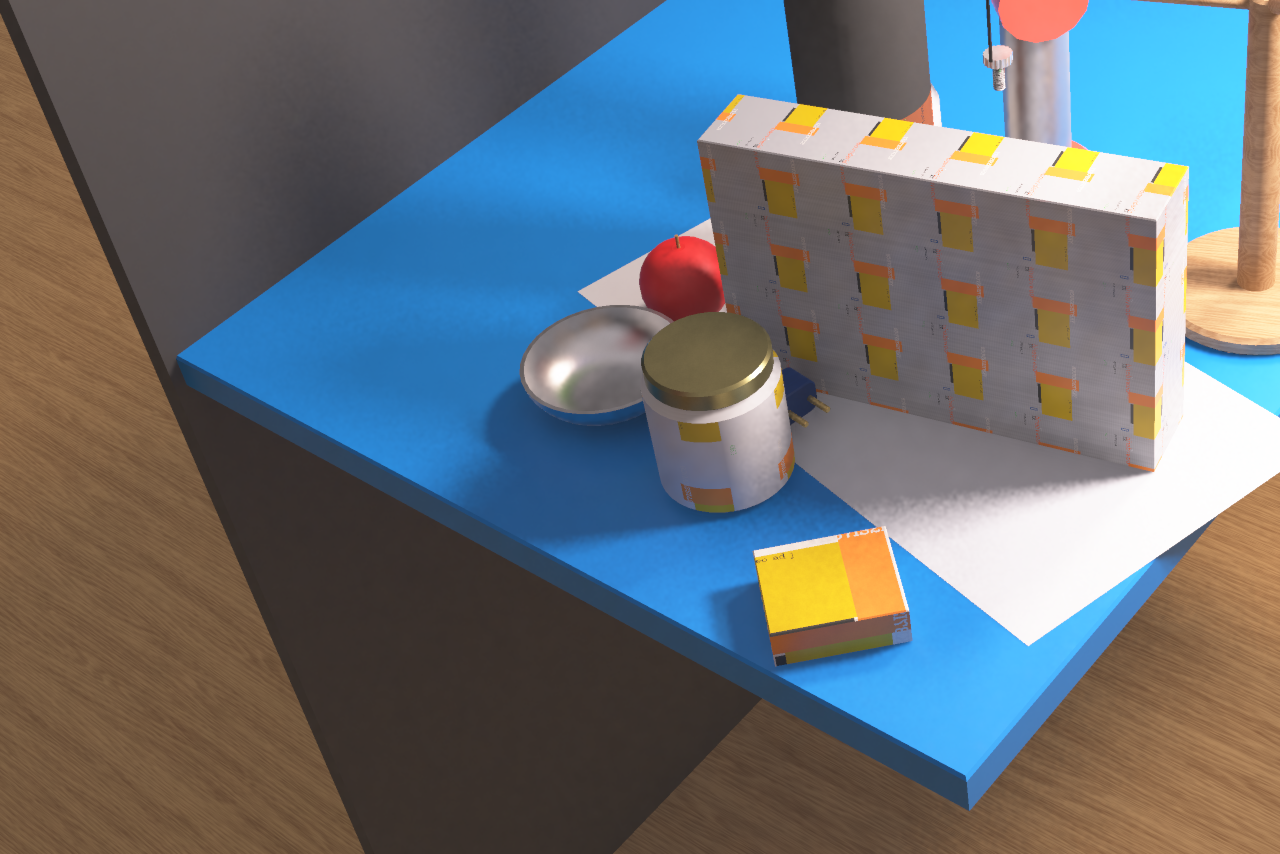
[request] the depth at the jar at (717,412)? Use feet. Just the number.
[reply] 3.8
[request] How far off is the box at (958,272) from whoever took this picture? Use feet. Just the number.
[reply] 3.8
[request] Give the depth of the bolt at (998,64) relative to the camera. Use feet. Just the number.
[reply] 4.1
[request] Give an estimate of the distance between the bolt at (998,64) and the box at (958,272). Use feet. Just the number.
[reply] 0.6
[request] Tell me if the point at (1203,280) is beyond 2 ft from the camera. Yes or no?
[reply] Yes.
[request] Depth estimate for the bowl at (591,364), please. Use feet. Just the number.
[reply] 4.4
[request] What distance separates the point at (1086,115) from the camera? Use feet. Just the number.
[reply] 4.8
